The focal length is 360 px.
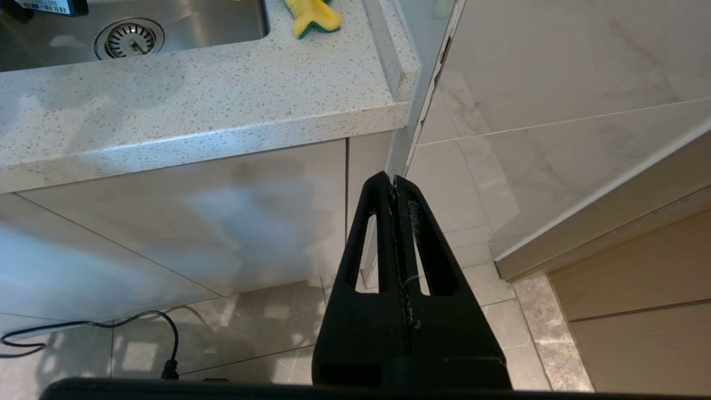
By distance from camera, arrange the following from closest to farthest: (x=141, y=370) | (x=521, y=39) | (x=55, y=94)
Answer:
(x=521, y=39) → (x=55, y=94) → (x=141, y=370)

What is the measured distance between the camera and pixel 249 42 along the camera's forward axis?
33.7cm

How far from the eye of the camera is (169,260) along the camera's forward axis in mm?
622

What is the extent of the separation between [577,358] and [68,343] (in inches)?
53.72

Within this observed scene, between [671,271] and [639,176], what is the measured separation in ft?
0.798

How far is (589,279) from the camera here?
0.909 m

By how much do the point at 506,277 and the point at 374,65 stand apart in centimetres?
90.0

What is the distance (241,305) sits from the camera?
3.218 feet

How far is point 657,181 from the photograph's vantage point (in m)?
0.544

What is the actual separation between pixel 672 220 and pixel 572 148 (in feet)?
1.140

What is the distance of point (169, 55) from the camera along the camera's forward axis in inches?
12.87

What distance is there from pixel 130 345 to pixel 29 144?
842mm

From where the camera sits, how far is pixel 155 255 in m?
0.580

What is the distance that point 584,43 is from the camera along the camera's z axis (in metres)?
0.270

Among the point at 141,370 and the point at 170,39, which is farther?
the point at 141,370

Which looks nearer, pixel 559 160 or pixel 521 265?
pixel 559 160

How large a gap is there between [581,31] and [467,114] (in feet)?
0.337

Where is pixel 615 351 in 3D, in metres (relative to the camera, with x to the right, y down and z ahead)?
(0.637, 0.372, 0.875)

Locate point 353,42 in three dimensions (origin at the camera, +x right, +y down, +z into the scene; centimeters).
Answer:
(-0.4, -15.0, 33.7)

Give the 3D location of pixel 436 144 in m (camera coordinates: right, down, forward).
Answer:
(0.081, -0.058, 0.368)

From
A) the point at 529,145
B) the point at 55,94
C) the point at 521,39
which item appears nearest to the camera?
the point at 521,39

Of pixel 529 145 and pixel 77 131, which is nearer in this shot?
pixel 77 131

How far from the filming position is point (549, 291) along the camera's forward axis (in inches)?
41.07
